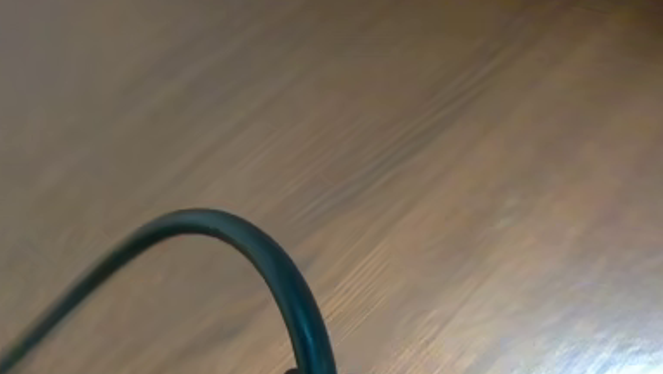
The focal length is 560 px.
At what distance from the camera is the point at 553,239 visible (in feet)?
1.074

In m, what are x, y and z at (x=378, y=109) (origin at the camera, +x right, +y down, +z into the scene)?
(0.029, -0.048, 0.354)

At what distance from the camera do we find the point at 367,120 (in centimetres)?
35.1

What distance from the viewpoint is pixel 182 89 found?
34.9 centimetres

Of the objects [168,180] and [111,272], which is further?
[168,180]

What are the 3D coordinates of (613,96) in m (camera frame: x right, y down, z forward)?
(0.187, -0.060, 0.374)

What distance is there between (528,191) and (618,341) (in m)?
0.097

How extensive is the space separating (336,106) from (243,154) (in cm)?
6.7

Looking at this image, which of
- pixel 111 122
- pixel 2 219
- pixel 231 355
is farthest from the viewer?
pixel 111 122

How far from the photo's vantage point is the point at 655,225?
0.337 meters

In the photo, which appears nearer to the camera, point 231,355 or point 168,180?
point 231,355

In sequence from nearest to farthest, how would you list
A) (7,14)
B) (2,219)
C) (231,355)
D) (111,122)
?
(231,355) < (2,219) < (111,122) < (7,14)

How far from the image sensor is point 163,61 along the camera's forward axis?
357 mm

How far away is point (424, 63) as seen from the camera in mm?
372

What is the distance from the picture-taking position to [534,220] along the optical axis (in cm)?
33.1

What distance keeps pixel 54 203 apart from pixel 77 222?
1.8cm

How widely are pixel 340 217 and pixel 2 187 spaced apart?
19.0 centimetres

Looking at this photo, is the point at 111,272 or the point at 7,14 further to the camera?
the point at 7,14

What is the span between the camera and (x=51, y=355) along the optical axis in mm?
278

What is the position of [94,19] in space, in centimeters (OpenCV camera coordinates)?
(-15.4, -10.8, 36.6)

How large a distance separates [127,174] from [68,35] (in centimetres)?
10.9

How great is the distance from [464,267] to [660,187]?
0.140 m

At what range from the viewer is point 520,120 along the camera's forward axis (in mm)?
360
